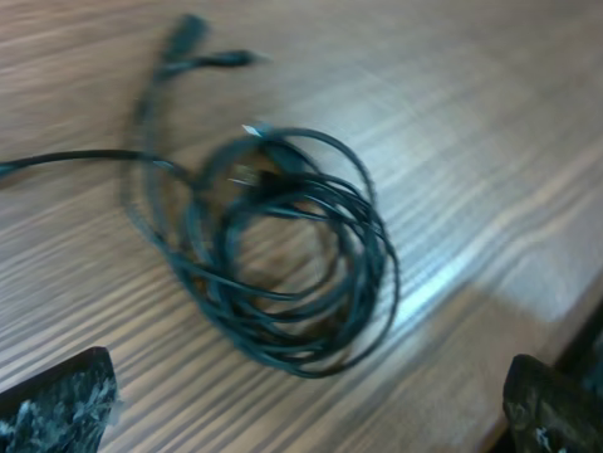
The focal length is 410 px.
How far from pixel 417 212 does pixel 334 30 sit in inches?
5.19

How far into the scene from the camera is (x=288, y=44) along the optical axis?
9.83 inches

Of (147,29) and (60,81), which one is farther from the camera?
(147,29)

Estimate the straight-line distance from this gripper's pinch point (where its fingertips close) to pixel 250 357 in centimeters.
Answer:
12.8

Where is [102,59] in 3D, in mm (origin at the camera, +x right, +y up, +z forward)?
(-98, 82, 204)

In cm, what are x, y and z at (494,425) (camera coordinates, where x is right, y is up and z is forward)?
(13.7, -14.1, 28.1)

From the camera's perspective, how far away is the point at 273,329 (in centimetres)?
22.0

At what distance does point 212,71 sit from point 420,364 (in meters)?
0.219

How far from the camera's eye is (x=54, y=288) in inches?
7.21

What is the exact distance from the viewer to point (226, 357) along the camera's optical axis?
21.0cm

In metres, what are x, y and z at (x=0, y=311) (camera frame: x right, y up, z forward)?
(-0.127, -0.036, 0.174)

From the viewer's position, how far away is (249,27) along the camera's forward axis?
24.0 cm

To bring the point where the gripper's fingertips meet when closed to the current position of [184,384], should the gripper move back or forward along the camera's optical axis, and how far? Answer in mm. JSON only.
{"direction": "forward", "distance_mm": 105}

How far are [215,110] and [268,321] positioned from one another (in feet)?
0.387

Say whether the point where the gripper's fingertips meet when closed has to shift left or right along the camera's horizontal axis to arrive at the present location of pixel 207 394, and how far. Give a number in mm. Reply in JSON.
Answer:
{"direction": "left", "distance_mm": 49}

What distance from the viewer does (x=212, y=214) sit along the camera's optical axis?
0.711 ft

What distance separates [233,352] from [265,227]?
0.069 meters

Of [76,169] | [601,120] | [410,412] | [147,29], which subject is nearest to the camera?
[76,169]

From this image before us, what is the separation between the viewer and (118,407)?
0.615ft

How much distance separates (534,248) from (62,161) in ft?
1.087

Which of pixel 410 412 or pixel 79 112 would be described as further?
pixel 410 412

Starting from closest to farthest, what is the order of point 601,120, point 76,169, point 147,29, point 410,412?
point 76,169 < point 147,29 < point 410,412 < point 601,120

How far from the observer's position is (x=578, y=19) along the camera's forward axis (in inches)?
15.48

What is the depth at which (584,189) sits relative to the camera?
363 millimetres

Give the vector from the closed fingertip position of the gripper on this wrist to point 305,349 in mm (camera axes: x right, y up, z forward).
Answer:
(0, -32, 126)

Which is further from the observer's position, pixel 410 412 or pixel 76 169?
pixel 410 412

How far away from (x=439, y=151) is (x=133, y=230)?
0.690 feet
